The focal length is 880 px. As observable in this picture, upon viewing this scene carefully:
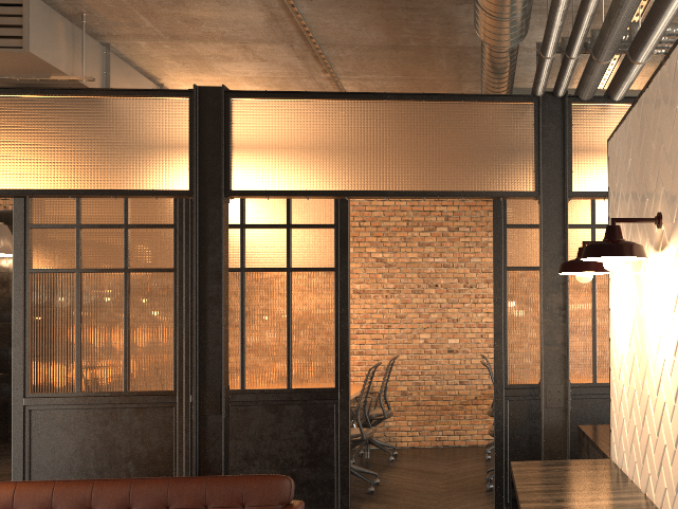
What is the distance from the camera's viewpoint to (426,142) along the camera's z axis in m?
5.27

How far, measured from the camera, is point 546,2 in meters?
4.70

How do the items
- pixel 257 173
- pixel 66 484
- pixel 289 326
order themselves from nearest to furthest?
pixel 66 484 < pixel 257 173 < pixel 289 326

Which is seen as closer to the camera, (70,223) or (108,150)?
(108,150)

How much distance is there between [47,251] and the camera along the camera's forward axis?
6.67 meters

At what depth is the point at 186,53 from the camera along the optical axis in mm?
6067

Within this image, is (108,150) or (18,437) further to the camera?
(18,437)

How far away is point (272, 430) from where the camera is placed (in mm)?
6335

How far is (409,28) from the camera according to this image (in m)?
5.27

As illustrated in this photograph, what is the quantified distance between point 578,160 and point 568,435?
1.64 metres

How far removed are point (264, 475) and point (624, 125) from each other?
8.50ft

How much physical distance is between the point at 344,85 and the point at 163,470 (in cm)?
295

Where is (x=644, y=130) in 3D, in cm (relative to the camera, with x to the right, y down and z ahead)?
(94, -40, 265)

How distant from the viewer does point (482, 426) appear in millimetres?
9731

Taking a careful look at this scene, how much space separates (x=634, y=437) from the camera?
281cm

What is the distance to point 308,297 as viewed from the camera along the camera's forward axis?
6373 millimetres

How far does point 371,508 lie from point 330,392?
3.46 feet

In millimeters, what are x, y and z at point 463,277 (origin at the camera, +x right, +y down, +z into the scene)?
(1391, 255, 9908)

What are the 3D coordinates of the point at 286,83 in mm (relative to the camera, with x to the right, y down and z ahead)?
(-339, -1211, 6644)

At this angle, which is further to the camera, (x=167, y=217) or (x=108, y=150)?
(x=167, y=217)

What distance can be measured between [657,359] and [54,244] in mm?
5065

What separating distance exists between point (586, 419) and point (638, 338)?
3.46 m

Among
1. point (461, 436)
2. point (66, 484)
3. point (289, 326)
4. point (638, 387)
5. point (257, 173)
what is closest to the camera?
point (638, 387)
